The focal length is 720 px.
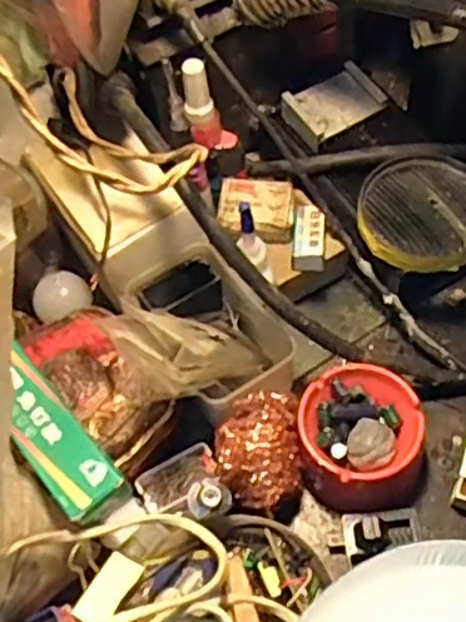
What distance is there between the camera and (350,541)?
0.448 m

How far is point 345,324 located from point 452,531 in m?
0.164

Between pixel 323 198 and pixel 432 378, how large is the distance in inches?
6.23

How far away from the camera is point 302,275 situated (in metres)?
0.524

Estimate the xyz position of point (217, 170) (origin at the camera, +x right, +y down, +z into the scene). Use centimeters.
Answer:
(-1.2, -10.5, 53.9)

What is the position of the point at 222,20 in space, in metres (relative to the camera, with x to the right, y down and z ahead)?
(-0.008, -0.218, 0.539)

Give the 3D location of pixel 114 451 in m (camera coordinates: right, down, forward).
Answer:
(-0.073, 0.086, 0.447)

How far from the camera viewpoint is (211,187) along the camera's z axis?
0.536m

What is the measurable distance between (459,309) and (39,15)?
0.373 meters

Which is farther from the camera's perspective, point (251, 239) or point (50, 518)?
point (251, 239)

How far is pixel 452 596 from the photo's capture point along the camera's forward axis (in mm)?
284

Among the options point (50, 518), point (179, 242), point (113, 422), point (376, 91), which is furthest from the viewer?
point (376, 91)

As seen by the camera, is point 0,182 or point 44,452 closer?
point 44,452

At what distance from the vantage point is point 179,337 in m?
0.443

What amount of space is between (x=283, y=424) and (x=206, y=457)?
6.6 cm

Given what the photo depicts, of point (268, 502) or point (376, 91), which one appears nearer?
point (268, 502)

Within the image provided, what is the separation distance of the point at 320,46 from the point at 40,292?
301 millimetres

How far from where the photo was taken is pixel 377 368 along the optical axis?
472mm

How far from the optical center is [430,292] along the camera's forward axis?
1.803 feet

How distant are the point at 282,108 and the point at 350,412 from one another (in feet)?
0.820

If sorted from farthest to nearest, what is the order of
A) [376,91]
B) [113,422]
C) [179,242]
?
1. [376,91]
2. [179,242]
3. [113,422]

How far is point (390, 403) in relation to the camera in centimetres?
47.2

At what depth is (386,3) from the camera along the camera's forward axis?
0.423m
